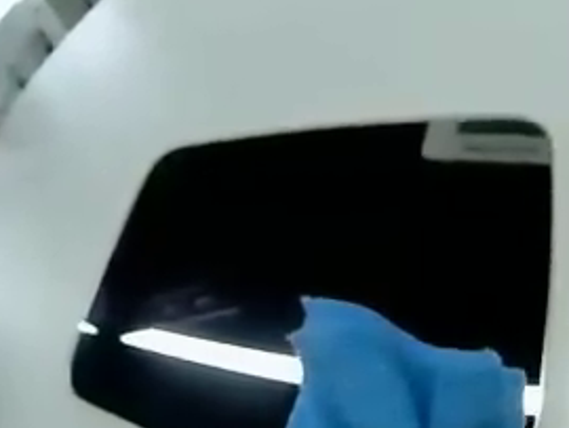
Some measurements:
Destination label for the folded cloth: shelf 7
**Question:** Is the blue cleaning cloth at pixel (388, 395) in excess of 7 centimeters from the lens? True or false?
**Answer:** True.

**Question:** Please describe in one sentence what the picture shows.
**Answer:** The picture shows a glossy black panel with rounded corners on a white surface, with a blue cloth lying over its lower part.

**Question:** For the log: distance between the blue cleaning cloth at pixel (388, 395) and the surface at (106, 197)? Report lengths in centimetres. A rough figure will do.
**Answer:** 26

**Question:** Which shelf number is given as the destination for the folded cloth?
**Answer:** The destination given is shelf 7.

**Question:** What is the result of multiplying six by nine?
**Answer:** The result of multiplying six by nine is fifty-four.

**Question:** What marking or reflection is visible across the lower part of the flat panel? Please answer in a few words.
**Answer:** A bright white streak

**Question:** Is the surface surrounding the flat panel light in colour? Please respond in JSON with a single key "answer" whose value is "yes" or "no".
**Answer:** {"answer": "yes"}

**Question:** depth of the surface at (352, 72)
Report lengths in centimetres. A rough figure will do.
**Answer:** 25

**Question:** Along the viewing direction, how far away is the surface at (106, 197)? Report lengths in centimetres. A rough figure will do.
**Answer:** 31

